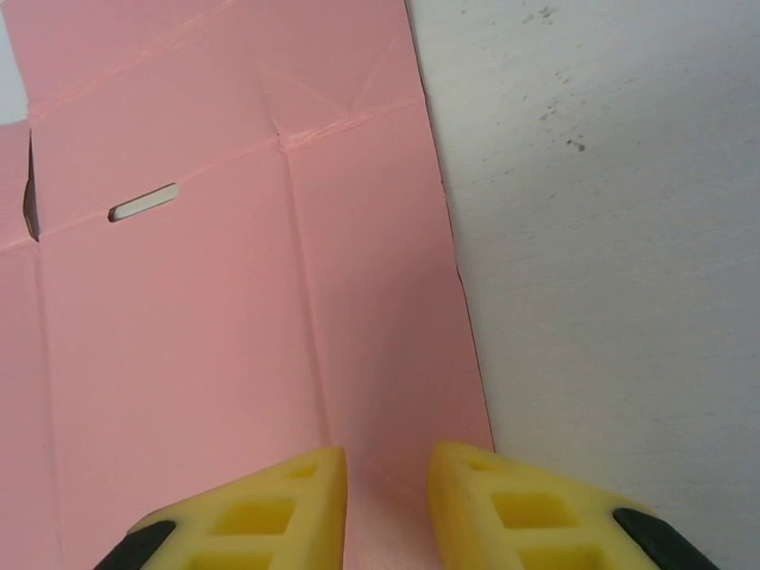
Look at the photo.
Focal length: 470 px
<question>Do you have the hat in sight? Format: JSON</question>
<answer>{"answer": false}</answer>
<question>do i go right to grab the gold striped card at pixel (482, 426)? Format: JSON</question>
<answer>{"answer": null}</answer>
